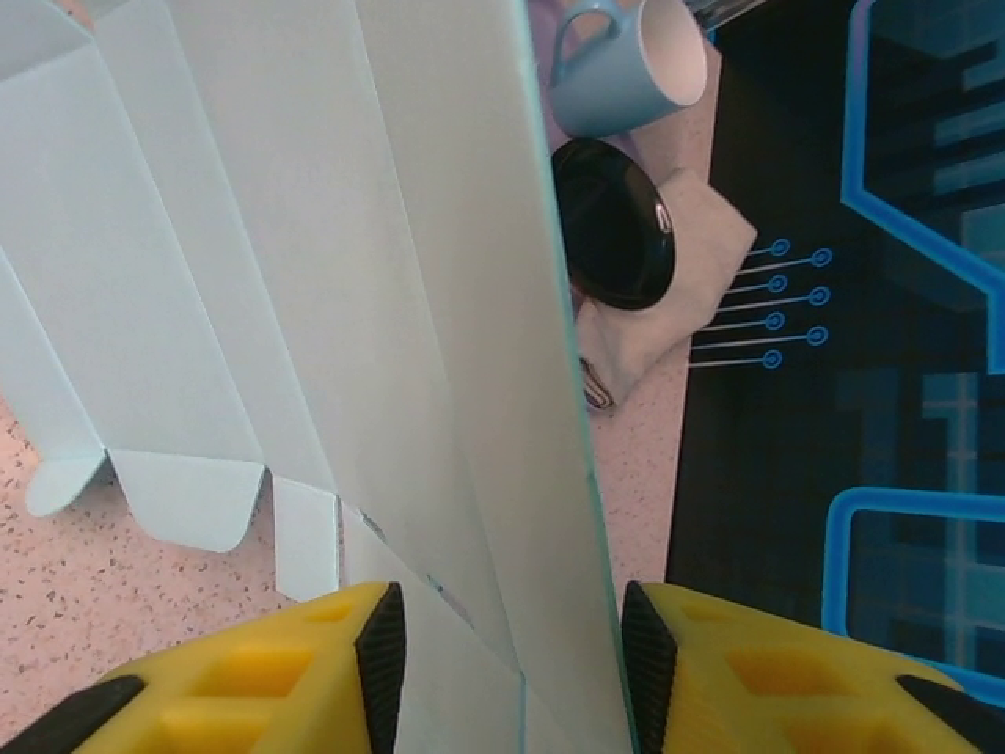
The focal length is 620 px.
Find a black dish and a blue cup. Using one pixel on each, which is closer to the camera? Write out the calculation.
Black dish: pixel (616, 219), depth ≈ 52.4 cm
Blue cup: pixel (633, 74), depth ≈ 43.1 cm
Depths: 43.1 < 52.4
Answer: blue cup
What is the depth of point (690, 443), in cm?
60.0
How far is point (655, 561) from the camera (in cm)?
57.0
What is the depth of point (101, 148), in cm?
18.3
